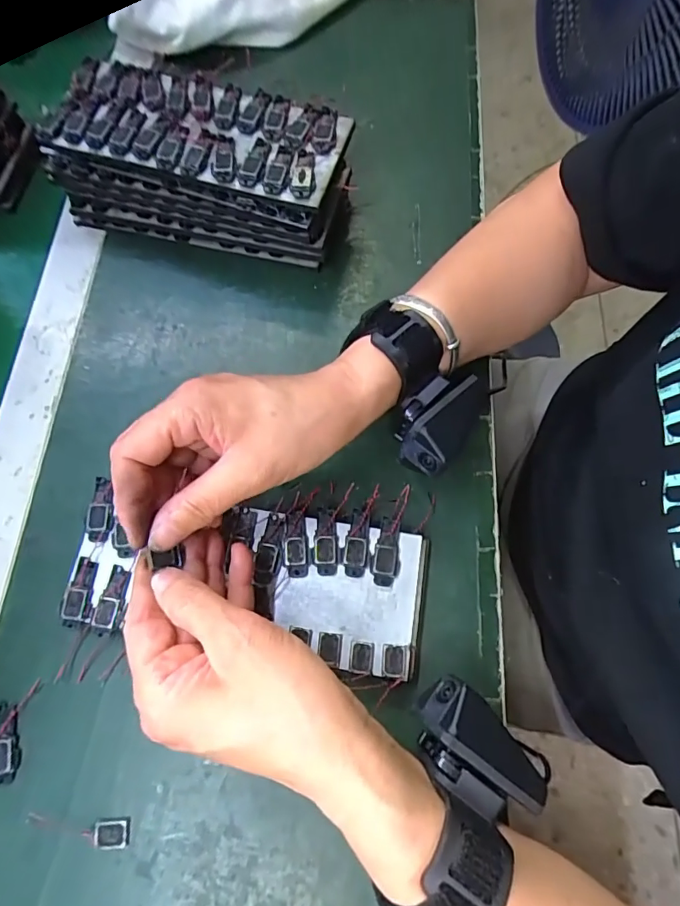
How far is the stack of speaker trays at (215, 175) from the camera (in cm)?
37.4
